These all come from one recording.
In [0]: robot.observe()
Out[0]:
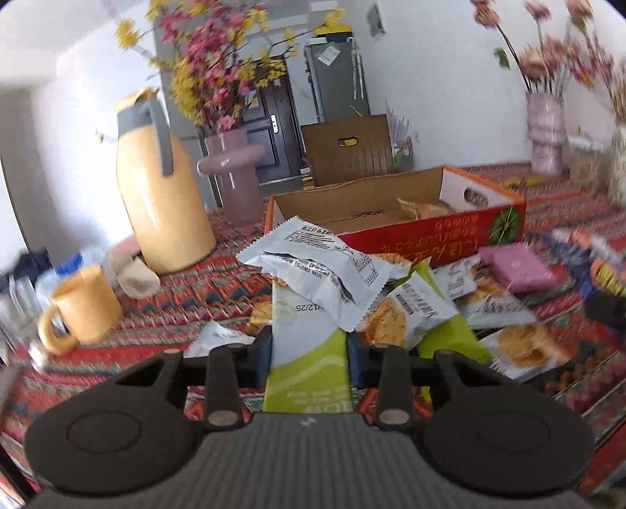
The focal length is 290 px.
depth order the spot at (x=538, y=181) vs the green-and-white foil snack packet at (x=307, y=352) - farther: the spot at (x=538, y=181)
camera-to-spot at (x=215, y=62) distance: 386 mm
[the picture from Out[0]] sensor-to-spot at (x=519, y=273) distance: 242 mm
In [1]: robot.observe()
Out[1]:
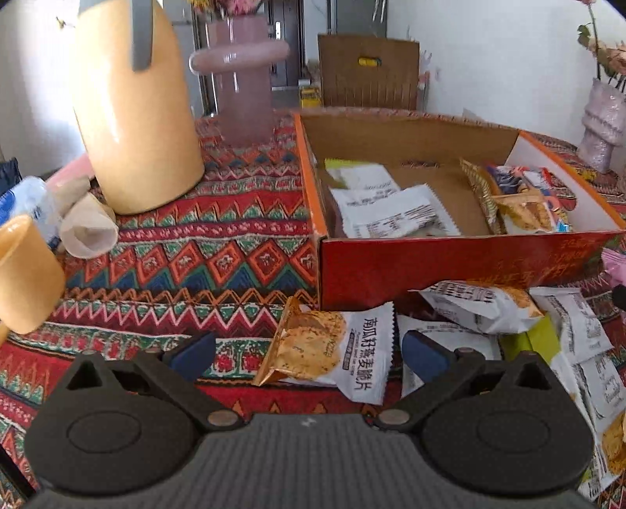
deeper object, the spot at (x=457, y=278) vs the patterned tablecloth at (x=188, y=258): the patterned tablecloth at (x=188, y=258)
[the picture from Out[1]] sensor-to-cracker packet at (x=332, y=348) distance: 158 mm
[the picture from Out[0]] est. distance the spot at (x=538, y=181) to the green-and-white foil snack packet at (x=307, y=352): 733 mm
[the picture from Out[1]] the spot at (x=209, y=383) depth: 156 mm
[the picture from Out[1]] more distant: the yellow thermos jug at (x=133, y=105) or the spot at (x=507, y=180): the spot at (x=507, y=180)
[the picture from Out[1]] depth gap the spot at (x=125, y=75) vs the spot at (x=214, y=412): 125 mm
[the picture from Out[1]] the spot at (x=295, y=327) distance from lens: 162 mm
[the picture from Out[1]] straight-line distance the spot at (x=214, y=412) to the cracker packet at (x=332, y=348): 104 mm
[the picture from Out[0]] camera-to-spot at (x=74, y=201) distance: 2509 mm
